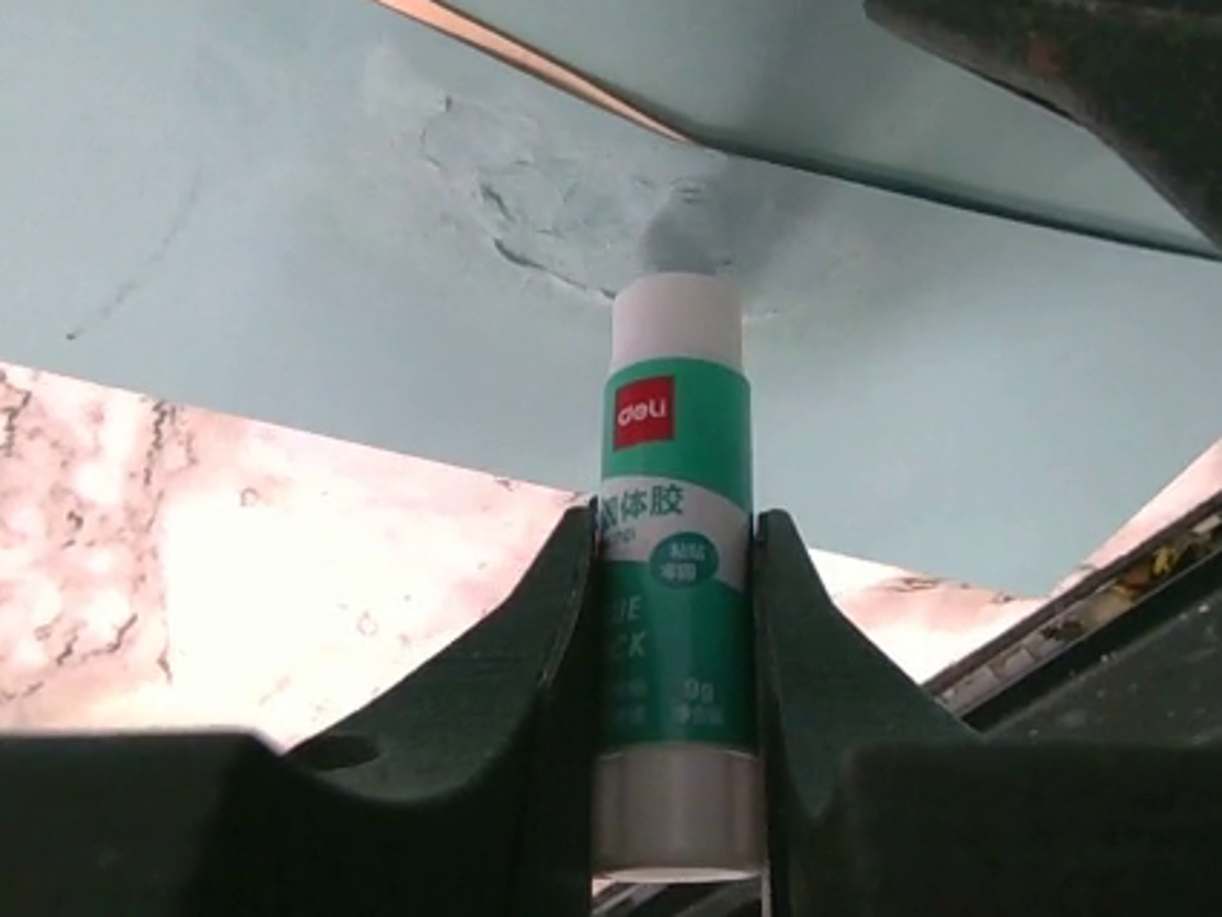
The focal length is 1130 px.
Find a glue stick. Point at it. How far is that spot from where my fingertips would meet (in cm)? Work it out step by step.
Where the fingertips would meet: pixel (686, 522), depth ~ 14.9 cm
Glue stick: pixel (680, 817), depth ~ 11.4 cm
Forward = object depth - fingertip depth = 11.4 - 14.9 = -3.5 cm
Right of the fingertips ~ 0.1 cm
Down from the fingertips ~ 2.5 cm
Straight-line distance = sqrt(forward**2 + right**2 + down**2) = sqrt((-3.5)**2 + 0.1**2 + 2.5**2) = 4.3 cm
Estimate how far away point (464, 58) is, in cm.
14.3
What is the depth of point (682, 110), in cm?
14.6
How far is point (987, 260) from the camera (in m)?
0.16
